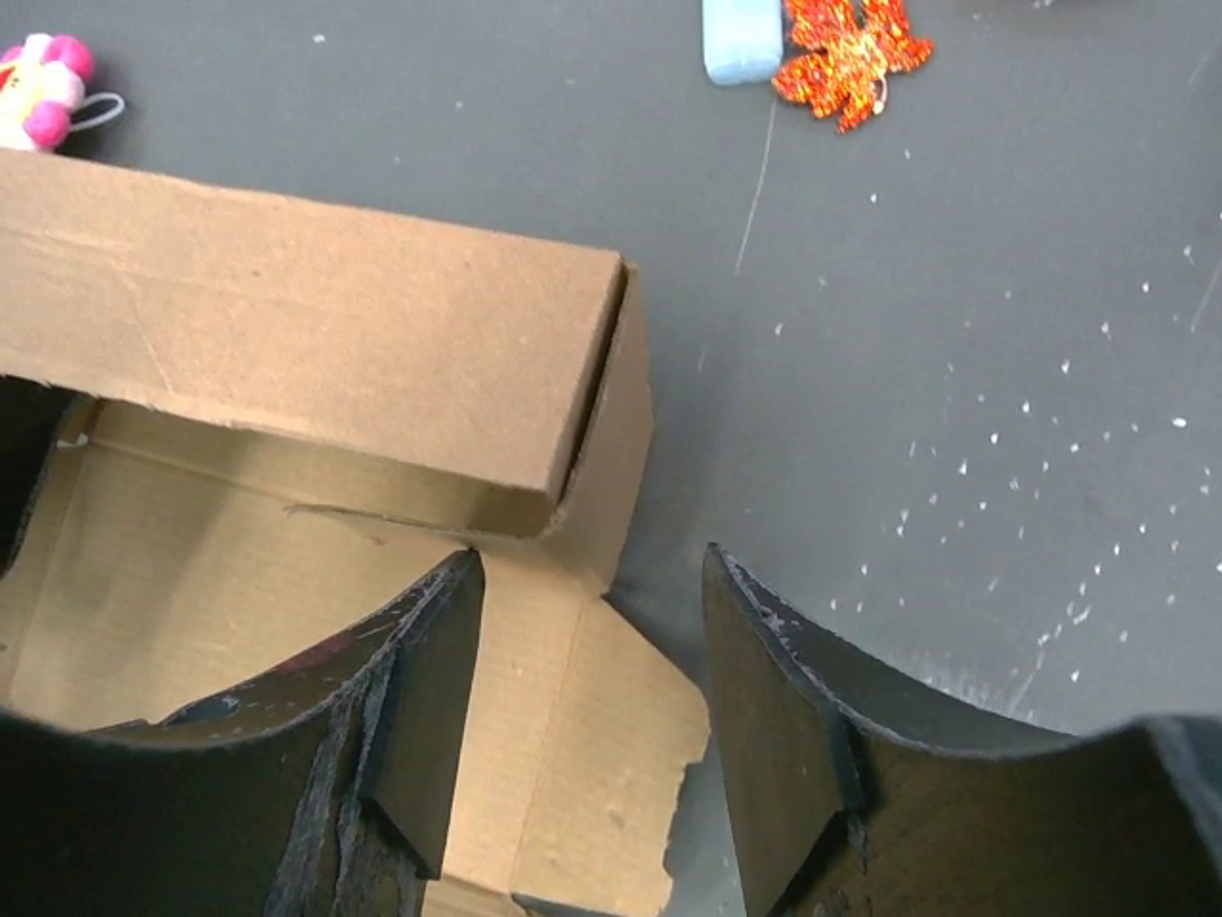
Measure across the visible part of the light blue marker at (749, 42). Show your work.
True size ≈ 2.3 cm
Opposite edges: (703, 42), (781, 42)
Size in pixels = 781 - 703 = 78 px
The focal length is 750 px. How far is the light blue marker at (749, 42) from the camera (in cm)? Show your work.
Distance from the camera = focal length · true size / size in pixels = 750 · 2.3 / 78 = 22.1 cm
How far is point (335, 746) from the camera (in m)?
0.068
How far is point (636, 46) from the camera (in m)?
0.241
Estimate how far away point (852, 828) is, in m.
0.064
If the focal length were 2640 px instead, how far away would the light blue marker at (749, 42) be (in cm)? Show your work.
Distance from the camera = focal length · true size / size in pixels = 2640 · 2.3 / 78 = 77.8 cm
